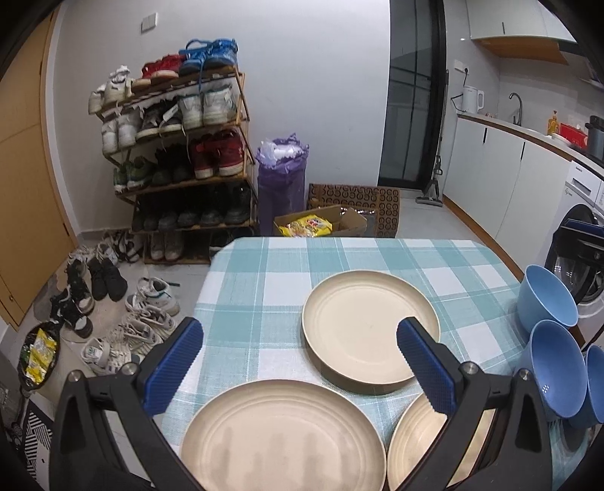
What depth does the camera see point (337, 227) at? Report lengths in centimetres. 102.9 cm
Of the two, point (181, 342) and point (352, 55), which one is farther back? Point (352, 55)
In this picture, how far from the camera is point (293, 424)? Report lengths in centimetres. 19.4 cm
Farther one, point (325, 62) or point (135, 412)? Point (325, 62)
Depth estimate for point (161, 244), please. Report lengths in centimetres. 108.5 cm
